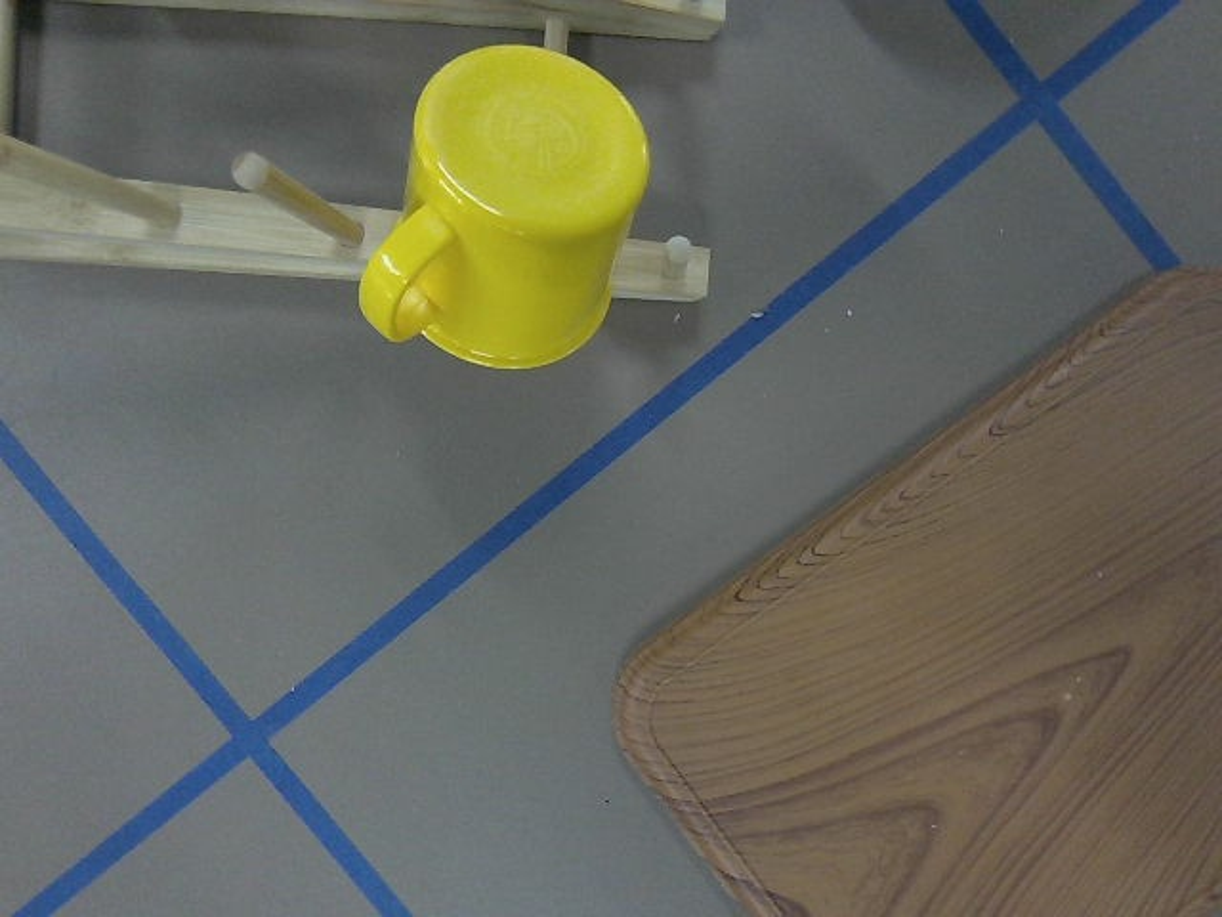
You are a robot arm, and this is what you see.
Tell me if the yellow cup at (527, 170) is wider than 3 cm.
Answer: yes
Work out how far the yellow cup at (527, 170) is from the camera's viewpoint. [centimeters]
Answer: about 23.7 cm
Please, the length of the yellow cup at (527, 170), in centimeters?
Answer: about 9.4 cm
